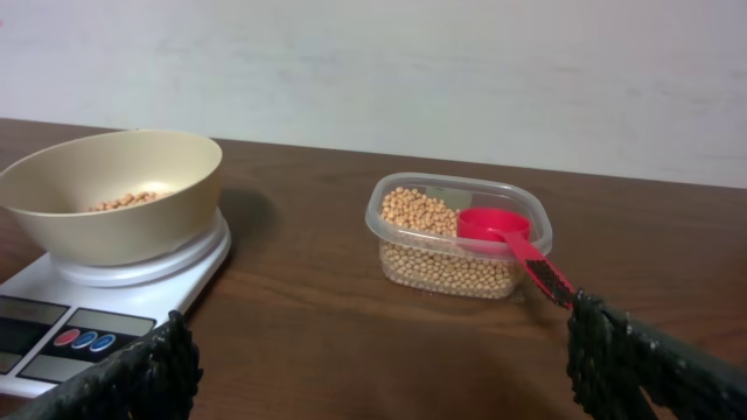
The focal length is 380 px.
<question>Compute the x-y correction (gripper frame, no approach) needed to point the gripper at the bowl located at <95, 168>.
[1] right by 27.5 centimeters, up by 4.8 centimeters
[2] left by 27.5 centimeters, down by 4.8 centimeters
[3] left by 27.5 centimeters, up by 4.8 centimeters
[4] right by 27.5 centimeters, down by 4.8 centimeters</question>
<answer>2</answer>
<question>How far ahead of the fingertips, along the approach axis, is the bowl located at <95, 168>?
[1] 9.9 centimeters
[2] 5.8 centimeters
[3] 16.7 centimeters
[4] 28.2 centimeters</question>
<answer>4</answer>
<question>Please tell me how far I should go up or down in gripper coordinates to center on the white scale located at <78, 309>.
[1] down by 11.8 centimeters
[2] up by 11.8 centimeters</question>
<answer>1</answer>
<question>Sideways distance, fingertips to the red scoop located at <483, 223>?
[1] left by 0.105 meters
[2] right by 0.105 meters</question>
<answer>2</answer>
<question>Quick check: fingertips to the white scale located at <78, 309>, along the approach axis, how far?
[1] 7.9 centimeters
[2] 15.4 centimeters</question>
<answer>2</answer>
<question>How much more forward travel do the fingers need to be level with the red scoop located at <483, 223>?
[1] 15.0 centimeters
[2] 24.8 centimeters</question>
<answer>2</answer>
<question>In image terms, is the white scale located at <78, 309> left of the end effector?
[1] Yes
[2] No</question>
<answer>1</answer>
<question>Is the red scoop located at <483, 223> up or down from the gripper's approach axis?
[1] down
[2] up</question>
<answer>1</answer>
